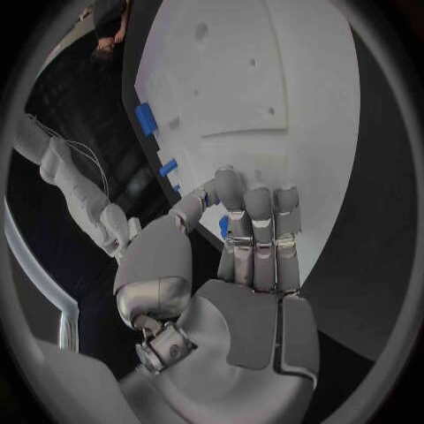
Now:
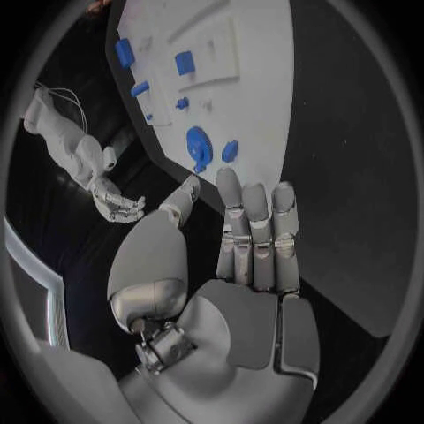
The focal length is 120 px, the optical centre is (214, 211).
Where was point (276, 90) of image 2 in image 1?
[317, 224]
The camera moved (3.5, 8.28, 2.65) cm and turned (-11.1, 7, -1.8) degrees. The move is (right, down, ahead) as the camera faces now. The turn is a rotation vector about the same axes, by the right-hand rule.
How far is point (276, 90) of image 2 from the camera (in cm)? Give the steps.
In image 1: (317, 224)
Lens distortion: too large to triangulate
Depth by eye ≈ 8.0 cm
